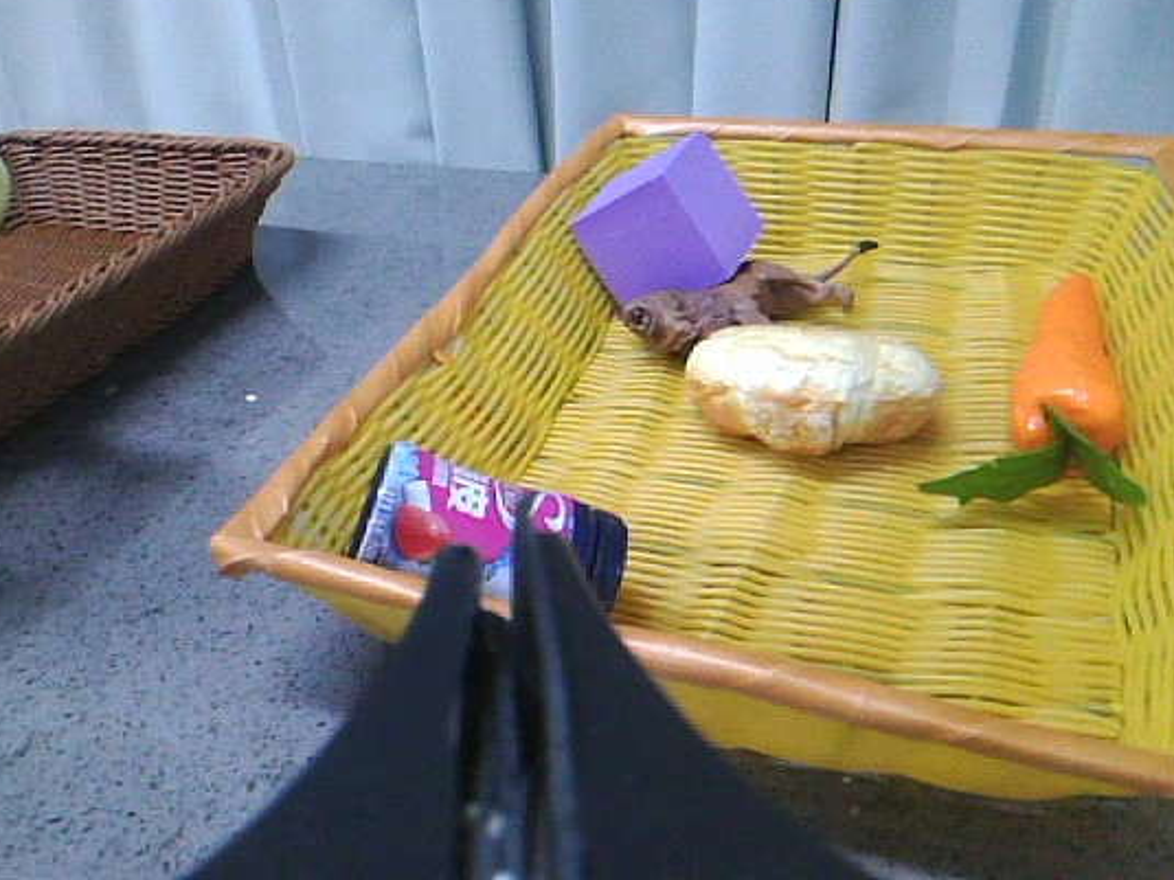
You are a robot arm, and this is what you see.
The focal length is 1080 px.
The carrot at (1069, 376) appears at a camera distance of 403 mm.
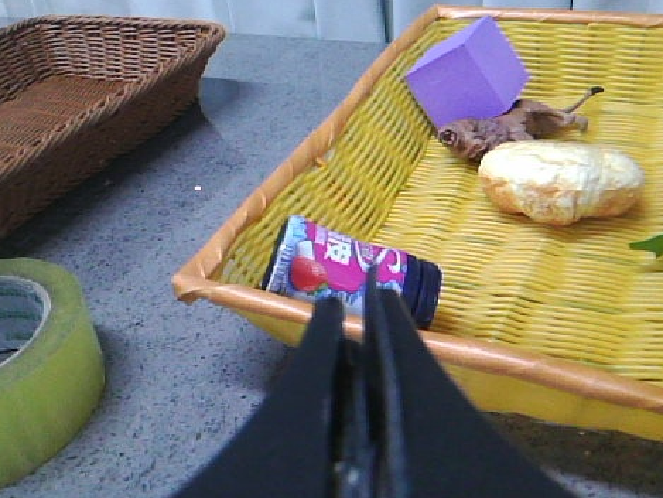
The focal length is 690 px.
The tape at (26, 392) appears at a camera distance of 298 mm.
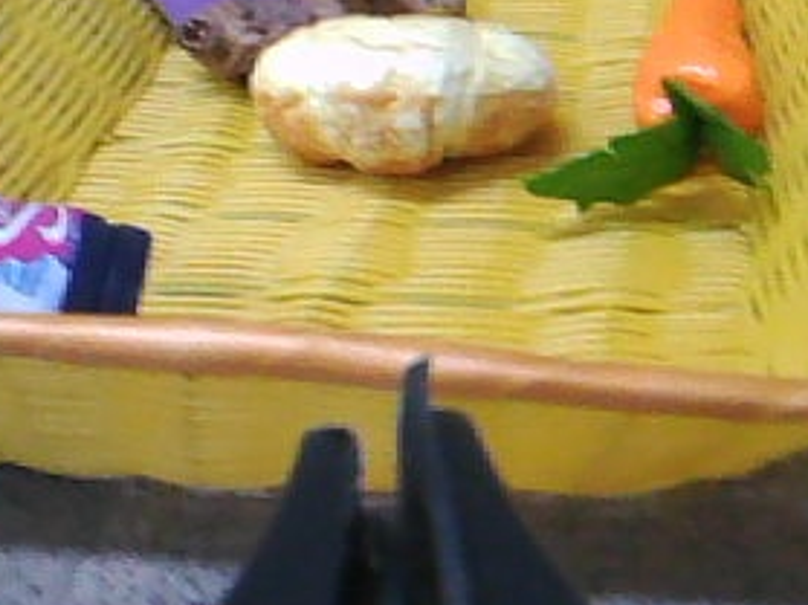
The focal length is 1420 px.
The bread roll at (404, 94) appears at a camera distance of 419 mm.
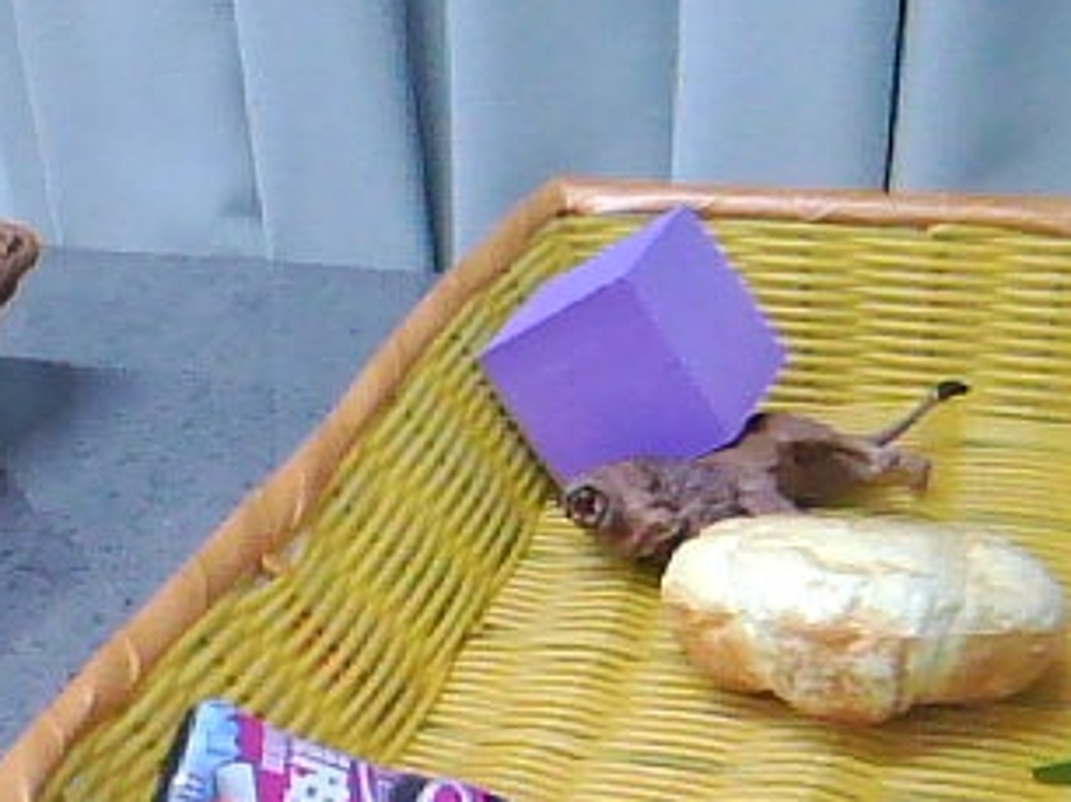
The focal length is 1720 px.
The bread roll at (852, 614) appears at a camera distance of 400 mm.
